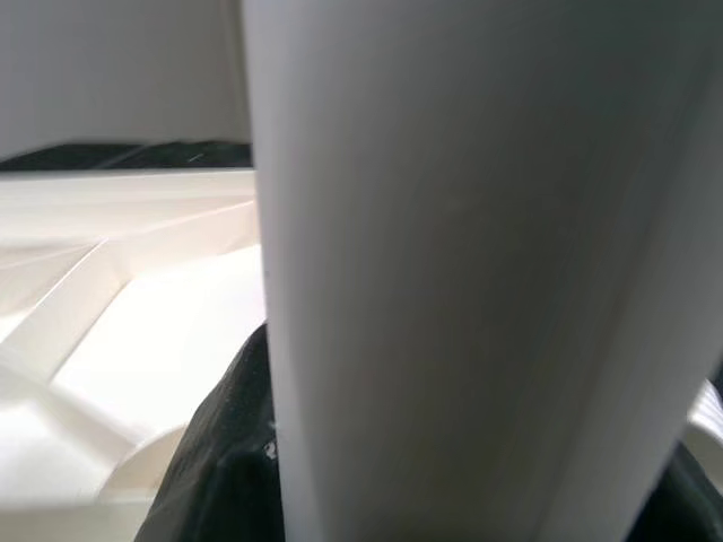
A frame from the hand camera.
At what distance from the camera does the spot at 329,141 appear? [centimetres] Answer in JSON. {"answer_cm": 5.5}
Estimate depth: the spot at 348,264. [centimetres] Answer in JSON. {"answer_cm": 6.0}
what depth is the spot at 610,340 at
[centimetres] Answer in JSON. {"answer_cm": 6.1}
